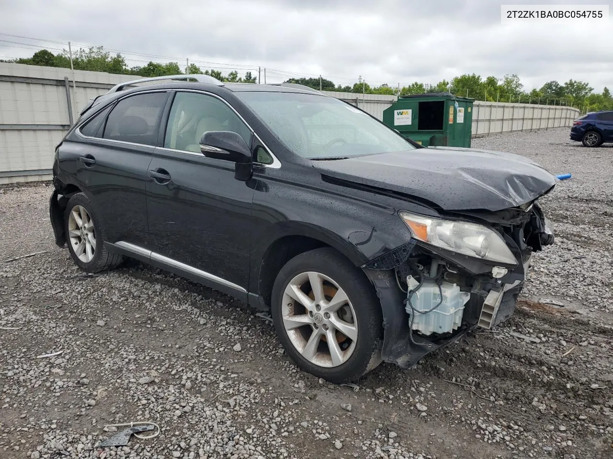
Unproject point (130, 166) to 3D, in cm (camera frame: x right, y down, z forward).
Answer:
(-145, -52, 398)

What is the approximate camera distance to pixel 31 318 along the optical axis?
388 centimetres

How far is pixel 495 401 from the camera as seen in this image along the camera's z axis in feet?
9.09

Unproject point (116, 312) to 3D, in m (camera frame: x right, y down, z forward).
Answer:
(-1.58, 0.69, 3.99)

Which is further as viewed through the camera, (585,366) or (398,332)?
(585,366)

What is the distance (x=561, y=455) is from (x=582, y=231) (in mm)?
4844

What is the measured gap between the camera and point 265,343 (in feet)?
11.3

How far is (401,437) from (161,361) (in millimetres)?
1641

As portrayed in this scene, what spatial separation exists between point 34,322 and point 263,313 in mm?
1797

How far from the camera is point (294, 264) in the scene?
9.59 ft

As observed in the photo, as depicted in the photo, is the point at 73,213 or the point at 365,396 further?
the point at 73,213

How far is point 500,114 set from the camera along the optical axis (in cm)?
3450

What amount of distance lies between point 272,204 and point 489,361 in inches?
69.2

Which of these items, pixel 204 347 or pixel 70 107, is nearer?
pixel 204 347

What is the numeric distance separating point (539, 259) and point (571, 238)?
121 centimetres

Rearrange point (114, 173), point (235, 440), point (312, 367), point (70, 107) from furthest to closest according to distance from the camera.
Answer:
1. point (70, 107)
2. point (114, 173)
3. point (312, 367)
4. point (235, 440)

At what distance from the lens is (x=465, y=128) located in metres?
14.6

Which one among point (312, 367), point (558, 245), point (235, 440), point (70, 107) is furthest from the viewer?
point (70, 107)

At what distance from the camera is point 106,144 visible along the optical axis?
436cm

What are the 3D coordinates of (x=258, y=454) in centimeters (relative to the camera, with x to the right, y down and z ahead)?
(-23, 111, 237)

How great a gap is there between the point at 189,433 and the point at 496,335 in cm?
225

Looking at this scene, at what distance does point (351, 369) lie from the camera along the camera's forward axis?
2.76 m

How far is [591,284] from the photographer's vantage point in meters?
4.45
